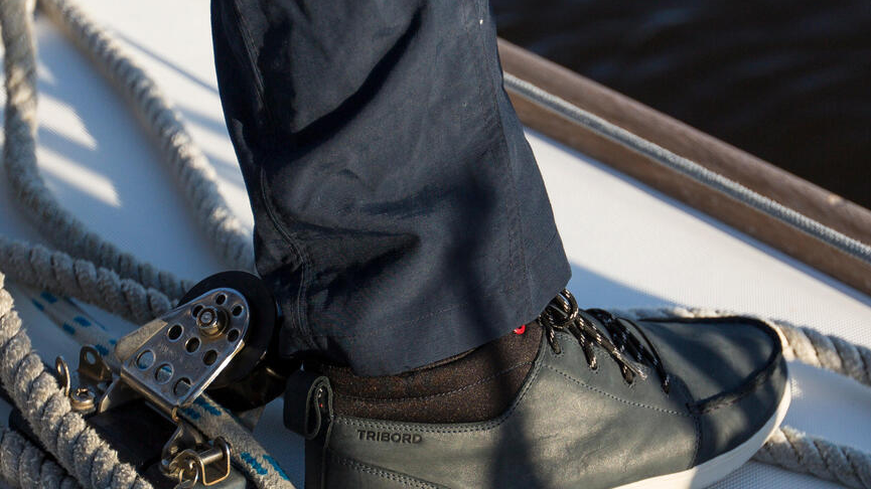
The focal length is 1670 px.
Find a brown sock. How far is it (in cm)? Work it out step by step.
Position in the image: (441, 383)
Edge pixels: (334, 404), (532, 363)
Size in the image = sqrt((532 - 334)^2 + (404 - 363)^2) = 202 px
Physical size: about 11.4 cm
Depth = focal length * physical size / size in the image = 1670 * 11.4 / 202 = 94.2 cm
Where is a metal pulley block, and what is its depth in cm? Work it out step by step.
Position in the image: (179, 376)
Edge pixels: (136, 463), (256, 278)
Size in the image = sqrt((256 - 136)^2 + (463 - 278)^2) = 221 px
Physical size: about 12.8 cm
Depth = focal length * physical size / size in the image = 1670 * 12.8 / 221 = 96.7 cm
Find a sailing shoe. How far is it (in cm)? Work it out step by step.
Position in the image: (533, 431)
Edge pixels: (306, 485), (784, 373)
Size in the image = sqrt((784 - 306)^2 + (485 - 373)^2) = 491 px
Physical size: about 28.4 cm
Depth = focal length * physical size / size in the image = 1670 * 28.4 / 491 = 96.6 cm
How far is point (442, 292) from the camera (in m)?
0.904
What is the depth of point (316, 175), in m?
0.847
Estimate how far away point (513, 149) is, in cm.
90.1
